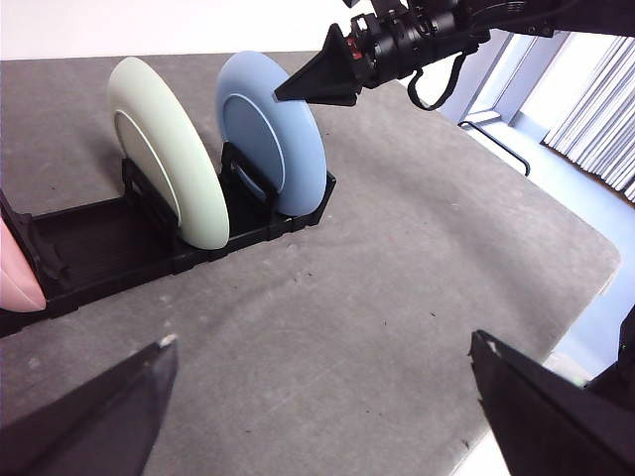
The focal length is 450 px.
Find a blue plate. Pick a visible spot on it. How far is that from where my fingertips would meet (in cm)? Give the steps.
Where the fingertips would meet: pixel (328, 346), depth ≈ 12.3 cm
Blue plate: pixel (274, 131), depth ≈ 45.9 cm
Forward = object depth − fingertip depth = 45.9 − 12.3 = 33.6 cm
Right of the fingertips ≈ -5.3 cm
Down from the fingertips ≈ -13.9 cm
Distance = √(forward² + right² + down²) = √(33.6² + (-5.3)² + (-13.9)²) = 36.7 cm
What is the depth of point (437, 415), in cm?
46.8
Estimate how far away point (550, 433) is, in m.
0.086
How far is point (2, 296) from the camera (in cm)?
31.1
